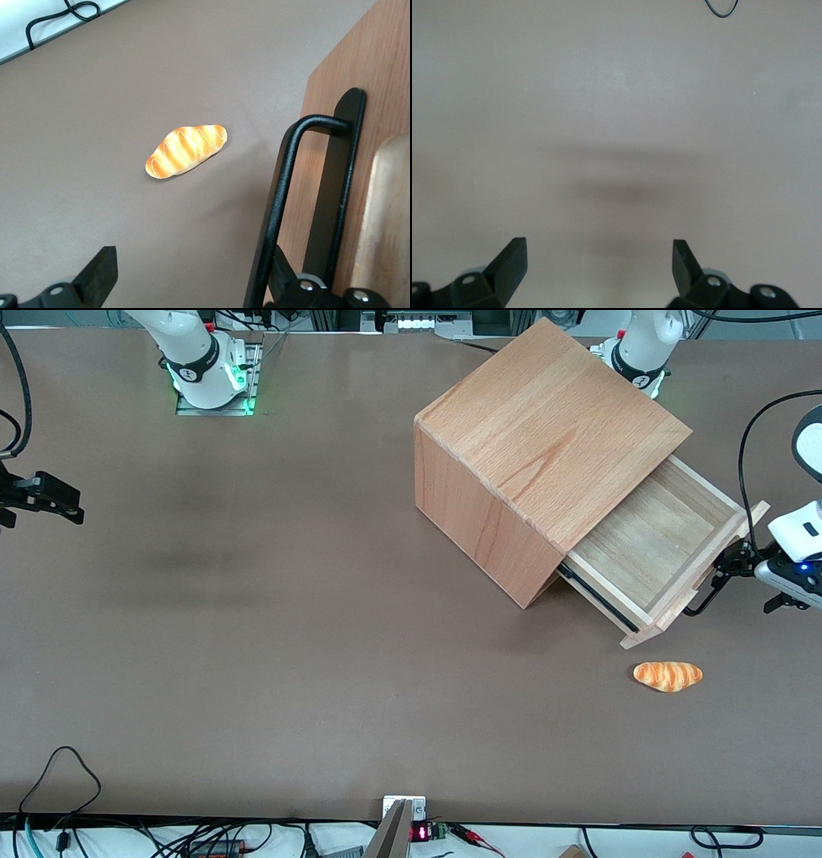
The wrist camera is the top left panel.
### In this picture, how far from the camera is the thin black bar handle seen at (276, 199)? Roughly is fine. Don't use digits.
thirteen centimetres

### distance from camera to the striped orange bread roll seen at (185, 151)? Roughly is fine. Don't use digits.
thirty-seven centimetres

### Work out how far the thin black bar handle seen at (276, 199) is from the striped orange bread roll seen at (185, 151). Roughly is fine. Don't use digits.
twenty-five centimetres

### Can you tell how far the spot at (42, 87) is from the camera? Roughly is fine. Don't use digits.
forty-one centimetres

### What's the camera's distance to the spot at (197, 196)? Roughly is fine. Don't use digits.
thirty-nine centimetres

